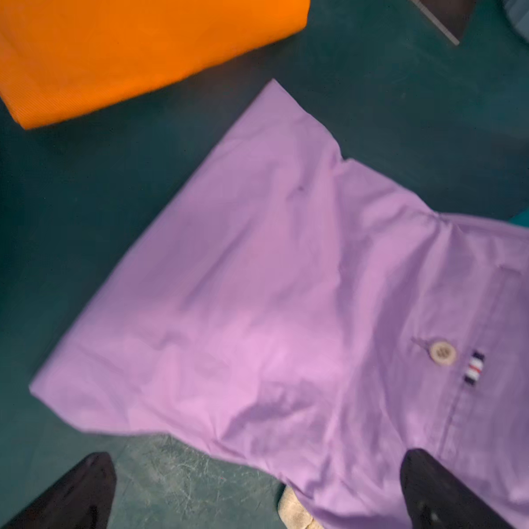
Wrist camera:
closer to fingertips, the tan cloth at (289, 508) vs the orange cloth at (66, 57): the tan cloth
